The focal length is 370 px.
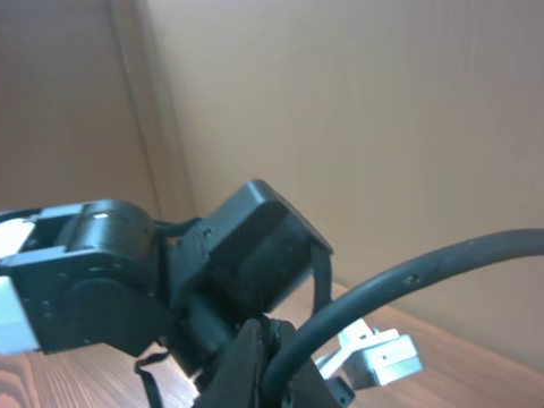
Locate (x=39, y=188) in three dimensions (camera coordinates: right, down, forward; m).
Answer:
(-0.541, -0.036, 0.845)

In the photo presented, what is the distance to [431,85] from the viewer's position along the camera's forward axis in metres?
0.547

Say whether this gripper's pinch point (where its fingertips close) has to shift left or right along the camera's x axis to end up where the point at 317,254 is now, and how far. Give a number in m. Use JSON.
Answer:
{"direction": "right", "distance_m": 0.029}

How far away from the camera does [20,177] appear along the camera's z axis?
816 millimetres

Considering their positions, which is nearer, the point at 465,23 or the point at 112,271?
the point at 112,271

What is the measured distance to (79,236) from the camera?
19.1 cm

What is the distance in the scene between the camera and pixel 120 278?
0.618 ft

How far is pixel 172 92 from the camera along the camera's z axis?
0.992 meters

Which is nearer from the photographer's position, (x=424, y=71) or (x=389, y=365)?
(x=389, y=365)

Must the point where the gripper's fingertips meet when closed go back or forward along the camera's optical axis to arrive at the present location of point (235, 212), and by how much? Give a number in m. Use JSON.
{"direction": "forward", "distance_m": 0.133}

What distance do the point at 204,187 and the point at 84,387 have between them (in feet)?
1.922

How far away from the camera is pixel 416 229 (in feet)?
2.170

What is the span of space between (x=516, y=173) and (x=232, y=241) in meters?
0.480

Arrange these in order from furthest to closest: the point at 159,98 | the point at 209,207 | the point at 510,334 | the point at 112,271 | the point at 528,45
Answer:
the point at 209,207
the point at 159,98
the point at 510,334
the point at 528,45
the point at 112,271

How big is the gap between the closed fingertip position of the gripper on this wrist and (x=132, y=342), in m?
0.141

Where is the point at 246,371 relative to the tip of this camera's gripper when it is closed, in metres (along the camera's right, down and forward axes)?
(-0.004, -0.004, -0.029)

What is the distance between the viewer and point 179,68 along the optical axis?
0.933 m

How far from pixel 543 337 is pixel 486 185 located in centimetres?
26.8

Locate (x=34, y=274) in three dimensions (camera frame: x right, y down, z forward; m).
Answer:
(-0.116, 0.035, 0.178)

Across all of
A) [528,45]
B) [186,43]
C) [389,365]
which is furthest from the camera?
[186,43]

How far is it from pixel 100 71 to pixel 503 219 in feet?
2.969

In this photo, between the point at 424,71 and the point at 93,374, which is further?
the point at 93,374

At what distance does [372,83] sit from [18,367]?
0.853m

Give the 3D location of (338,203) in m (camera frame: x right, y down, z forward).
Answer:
(0.137, -0.001, 0.762)

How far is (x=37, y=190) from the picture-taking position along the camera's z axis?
844mm

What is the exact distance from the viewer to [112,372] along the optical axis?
683mm

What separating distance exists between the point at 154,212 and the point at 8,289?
911 mm
